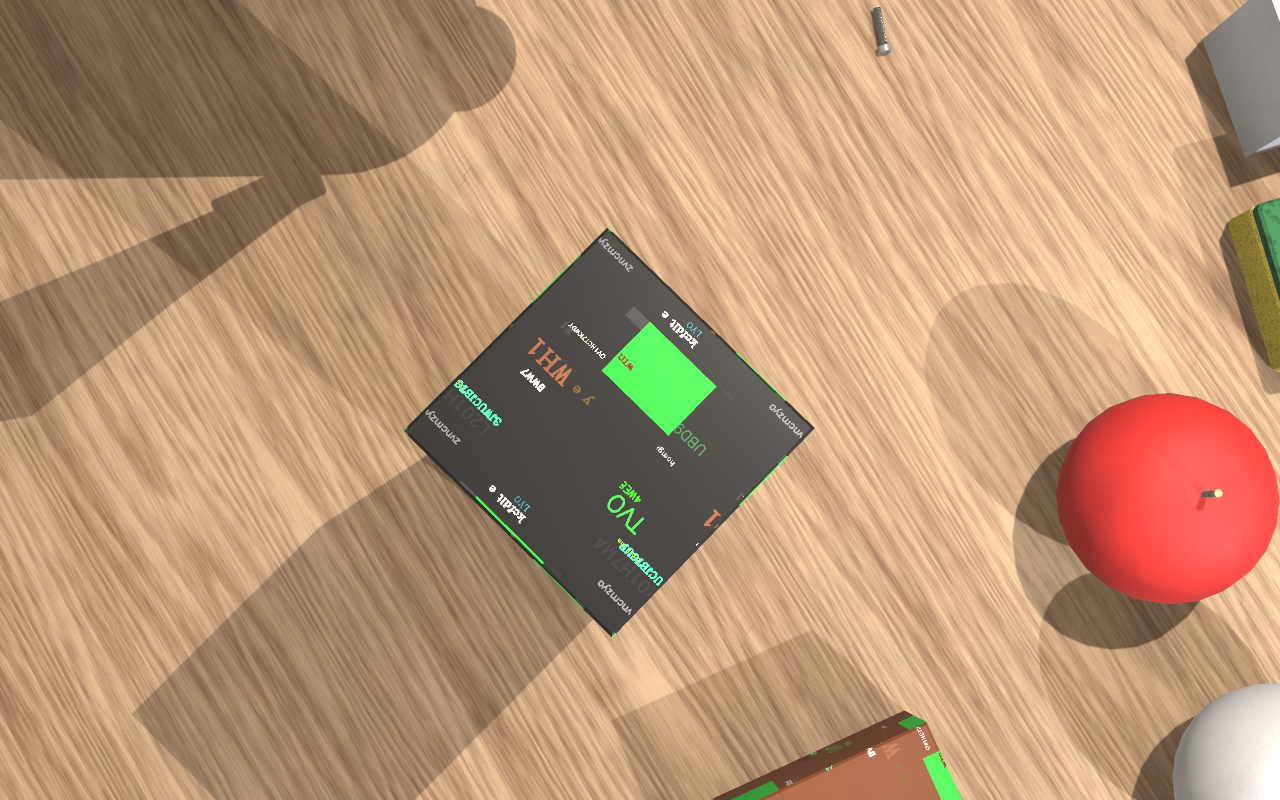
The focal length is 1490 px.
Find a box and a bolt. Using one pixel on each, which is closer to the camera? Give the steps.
Box: pixel (609, 431), depth ≈ 34.4 cm
Bolt: pixel (881, 32), depth ≈ 54.1 cm
Comparison: 34.4 < 54.1
Answer: box
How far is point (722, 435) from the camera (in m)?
0.344
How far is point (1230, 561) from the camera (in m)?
0.471
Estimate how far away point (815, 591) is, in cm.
52.3
